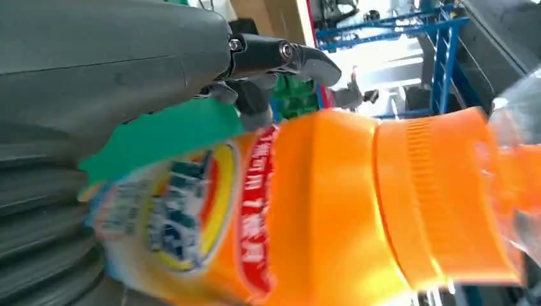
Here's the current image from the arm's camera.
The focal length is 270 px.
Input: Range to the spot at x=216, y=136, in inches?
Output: 30.0
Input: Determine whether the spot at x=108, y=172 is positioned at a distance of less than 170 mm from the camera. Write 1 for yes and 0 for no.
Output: 0
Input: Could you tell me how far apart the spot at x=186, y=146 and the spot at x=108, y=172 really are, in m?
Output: 0.217
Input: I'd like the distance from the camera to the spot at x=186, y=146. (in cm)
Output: 61.1
